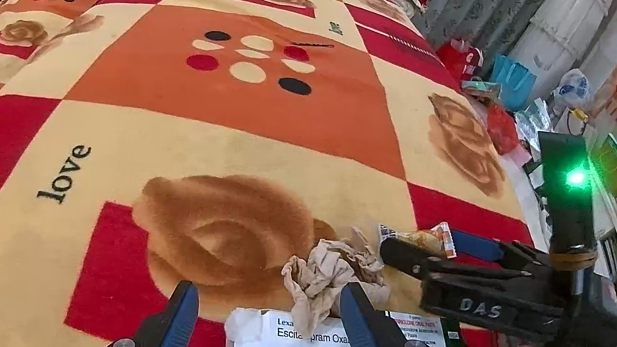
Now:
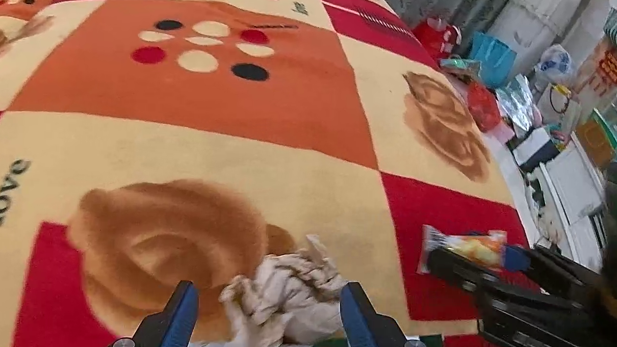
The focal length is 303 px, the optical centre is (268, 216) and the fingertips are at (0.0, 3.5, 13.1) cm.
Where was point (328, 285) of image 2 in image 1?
[369, 267]
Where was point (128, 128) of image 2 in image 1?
[185, 127]
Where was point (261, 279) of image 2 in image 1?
[316, 258]
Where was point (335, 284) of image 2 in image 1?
[373, 267]
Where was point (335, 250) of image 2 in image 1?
[372, 241]
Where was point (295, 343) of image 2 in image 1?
[338, 316]
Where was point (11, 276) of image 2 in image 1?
[72, 250]
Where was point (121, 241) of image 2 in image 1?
[184, 225]
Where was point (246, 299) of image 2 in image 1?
[301, 276]
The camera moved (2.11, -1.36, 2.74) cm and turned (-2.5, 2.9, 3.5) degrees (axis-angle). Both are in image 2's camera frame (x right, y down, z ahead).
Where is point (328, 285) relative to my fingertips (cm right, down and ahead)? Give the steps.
In image 1: (369, 267)
Lens distortion: small
Without the rotation = (369, 267) rotated by (2.5, -2.9, -3.5) degrees = (354, 247)
Parallax in y = 247 - 285 = -38 px
Pixels from centre = 247 - 216 = 31 px
Depth = (focal length · move down - pixels from centre · move ahead) / parallax = (303 · (-1.36) - 31 · 2.74) / (-38) = (-412.08 - 84.94) / (-38) = -497.02 / (-38) = 13.1 cm
Right of the camera ≈ 2.7 cm
Down from the camera ≈ 3.1 cm
From the fingertips = (right, down, depth) - fingertips = (2.7, 3.1, 13.1) - (0.0, 3.5, 13.1) = (2.7, -0.4, 0.0) cm
Between the fingers? maybe
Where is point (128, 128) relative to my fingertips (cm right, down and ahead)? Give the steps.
In image 1: (185, 127)
Lens distortion: too large to triangulate
Depth by eye ≈ 19.8 cm
Right of the camera ≈ -10.2 cm
Down from the camera ≈ -6.4 cm
From the fingertips = (right, down, depth) - fingertips = (-10.2, -6.4, 19.8) - (0.0, 3.5, 13.1) = (-10.2, -9.9, 6.7) cm
Between the fingers? no
